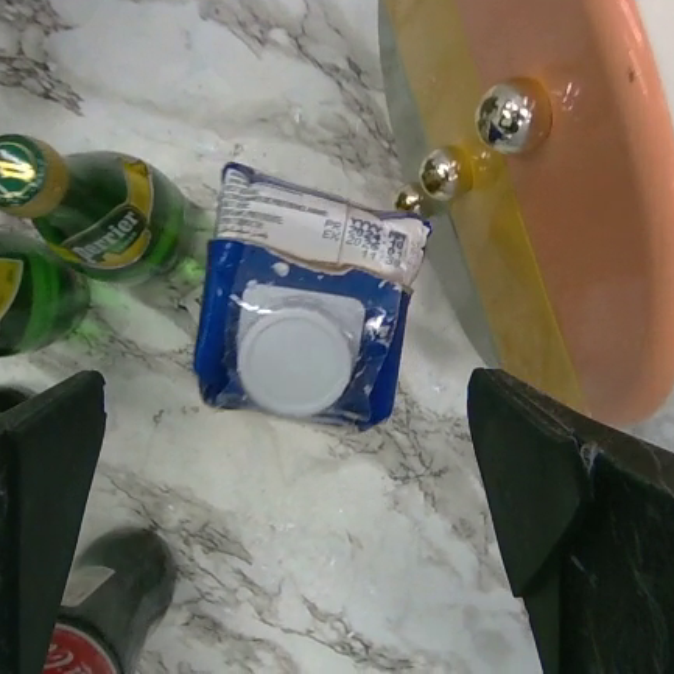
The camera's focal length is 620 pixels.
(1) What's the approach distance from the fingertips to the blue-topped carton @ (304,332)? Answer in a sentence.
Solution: The gripper's remaining advance to be level with the blue-topped carton @ (304,332) is 1.2 cm.
